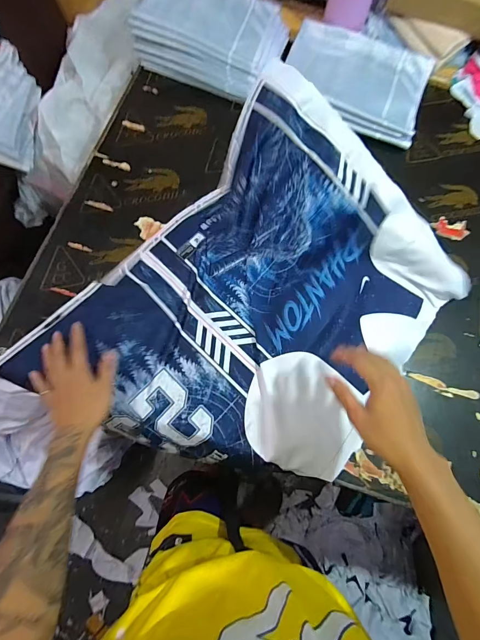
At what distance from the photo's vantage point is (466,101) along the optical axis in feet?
2.497

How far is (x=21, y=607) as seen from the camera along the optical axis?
1.033ft

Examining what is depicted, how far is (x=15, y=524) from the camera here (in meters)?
0.372

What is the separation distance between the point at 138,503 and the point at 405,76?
4.797 ft

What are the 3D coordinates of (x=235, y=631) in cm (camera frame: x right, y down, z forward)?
(-0.4, 26.0, 29.1)

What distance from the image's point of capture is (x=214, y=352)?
603mm

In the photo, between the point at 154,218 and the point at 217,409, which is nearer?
the point at 217,409

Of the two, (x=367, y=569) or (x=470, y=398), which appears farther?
(x=367, y=569)

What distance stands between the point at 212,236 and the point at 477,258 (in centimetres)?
53.1

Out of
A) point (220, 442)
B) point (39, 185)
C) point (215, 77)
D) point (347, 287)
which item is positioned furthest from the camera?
point (39, 185)

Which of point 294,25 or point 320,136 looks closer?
point 320,136

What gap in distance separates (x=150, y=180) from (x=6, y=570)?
0.634m

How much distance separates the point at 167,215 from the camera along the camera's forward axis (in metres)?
0.665

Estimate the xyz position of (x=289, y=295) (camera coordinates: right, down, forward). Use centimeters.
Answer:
(8.8, -4.6, 61.7)

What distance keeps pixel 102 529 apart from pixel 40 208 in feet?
3.542

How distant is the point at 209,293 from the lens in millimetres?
628

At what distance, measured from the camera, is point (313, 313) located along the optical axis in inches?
23.81

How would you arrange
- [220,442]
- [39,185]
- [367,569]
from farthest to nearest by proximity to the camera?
1. [367,569]
2. [39,185]
3. [220,442]

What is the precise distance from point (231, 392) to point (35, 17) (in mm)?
965

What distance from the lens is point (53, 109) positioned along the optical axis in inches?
30.46

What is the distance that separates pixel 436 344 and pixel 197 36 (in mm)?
766

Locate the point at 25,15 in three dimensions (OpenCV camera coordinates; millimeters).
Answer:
(-487, -694, 754)

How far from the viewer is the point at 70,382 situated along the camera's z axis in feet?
1.692
